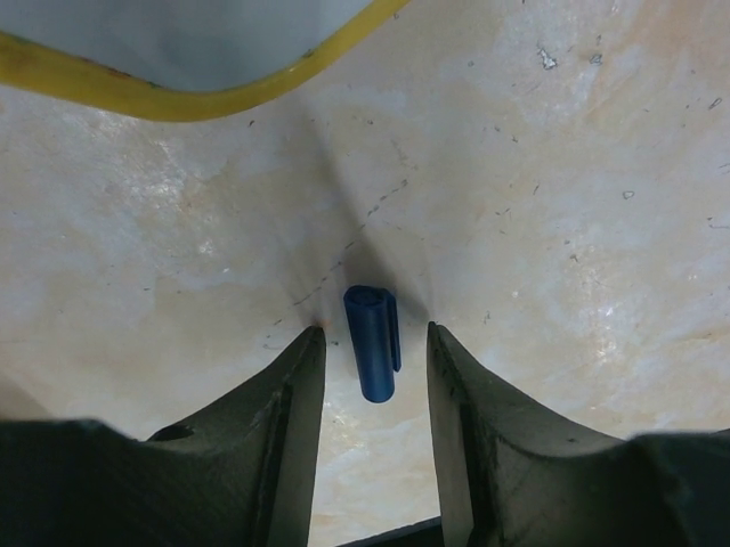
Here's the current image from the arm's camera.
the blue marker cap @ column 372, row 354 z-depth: 145mm
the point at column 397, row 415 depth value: 176mm
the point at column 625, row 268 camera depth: 146mm
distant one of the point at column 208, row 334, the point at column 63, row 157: The point at column 208, row 334
